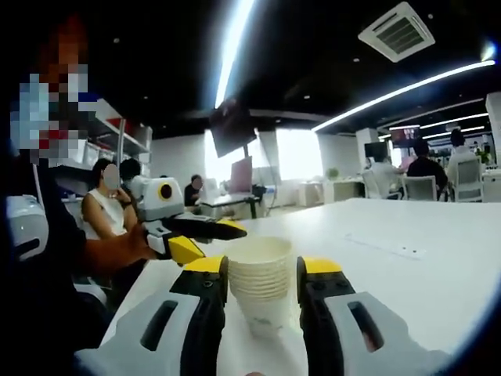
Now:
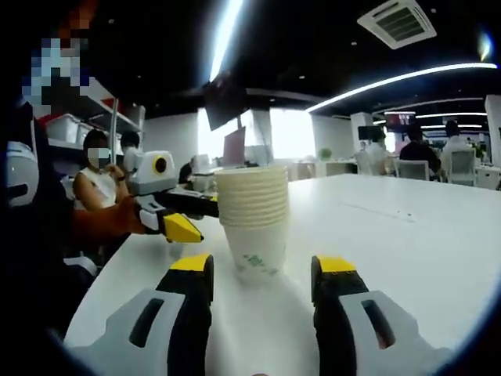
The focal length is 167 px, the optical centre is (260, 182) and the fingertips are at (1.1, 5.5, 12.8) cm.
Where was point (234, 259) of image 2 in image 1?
[245, 317]
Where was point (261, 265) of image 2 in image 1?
[268, 323]
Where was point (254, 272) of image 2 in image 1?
[263, 328]
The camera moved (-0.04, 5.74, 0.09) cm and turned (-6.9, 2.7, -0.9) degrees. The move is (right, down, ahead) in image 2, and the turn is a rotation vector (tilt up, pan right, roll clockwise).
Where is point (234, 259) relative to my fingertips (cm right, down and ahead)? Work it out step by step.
Match in image 1: (245, 317)
Lens distortion: too large to triangulate
Depth ≈ 16.6 cm
Right of the camera ≈ -2.8 cm
Down from the camera ≈ 8.4 cm
Offset = (right, down, depth) - fingertips = (-2.8, 8.4, 16.6) - (1.1, 5.5, 12.8) = (-3.9, 2.9, 3.8) cm
If I closed now, would that point be between the fingertips? no
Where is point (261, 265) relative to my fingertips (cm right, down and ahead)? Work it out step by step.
Match in image 1: (268, 323)
Lens distortion: too large to triangulate
Depth ≈ 15.1 cm
Right of the camera ≈ 0.1 cm
Down from the camera ≈ 8.3 cm
Offset = (right, down, depth) - fingertips = (0.1, 8.3, 15.1) - (1.1, 5.5, 12.8) = (-1.0, 2.8, 2.3) cm
If I closed now, would that point be between the fingertips? no
